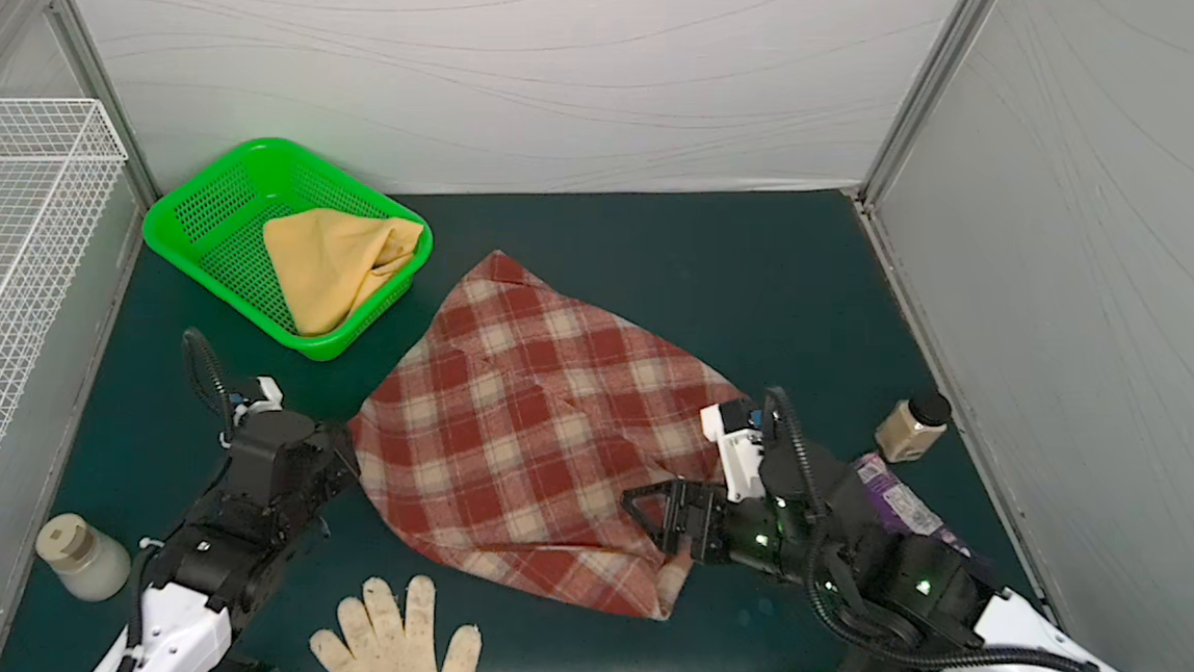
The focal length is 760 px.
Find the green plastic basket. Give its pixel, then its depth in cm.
(214, 227), 117.6 cm
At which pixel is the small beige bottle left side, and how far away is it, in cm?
(73, 548), 76.4 cm
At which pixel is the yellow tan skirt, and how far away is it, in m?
(333, 256), 1.075 m
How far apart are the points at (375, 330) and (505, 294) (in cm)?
18.9
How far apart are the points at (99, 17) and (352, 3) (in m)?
0.341
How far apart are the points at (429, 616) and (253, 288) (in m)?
0.532
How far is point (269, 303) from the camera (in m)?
1.099
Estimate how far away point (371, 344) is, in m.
1.051
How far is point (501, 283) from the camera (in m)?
1.097
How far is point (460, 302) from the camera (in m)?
1.085
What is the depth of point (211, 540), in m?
0.597
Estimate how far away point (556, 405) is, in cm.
97.2
